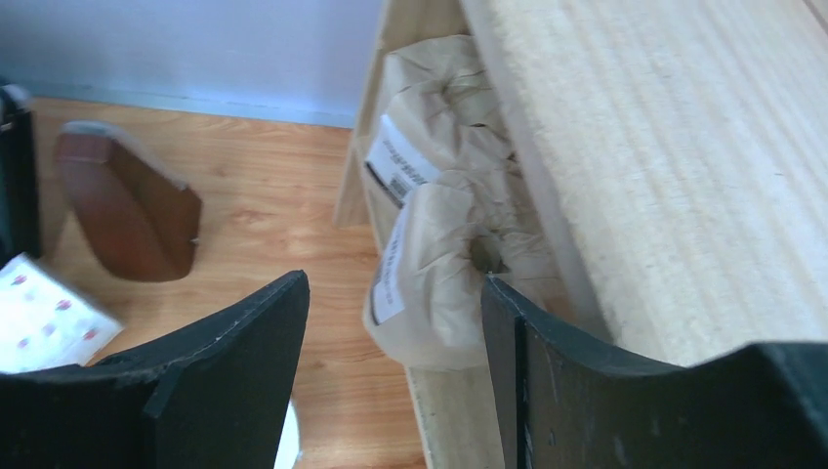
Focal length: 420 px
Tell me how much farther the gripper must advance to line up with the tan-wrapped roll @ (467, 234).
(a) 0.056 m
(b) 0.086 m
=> a
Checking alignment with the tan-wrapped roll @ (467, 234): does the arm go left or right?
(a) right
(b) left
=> a
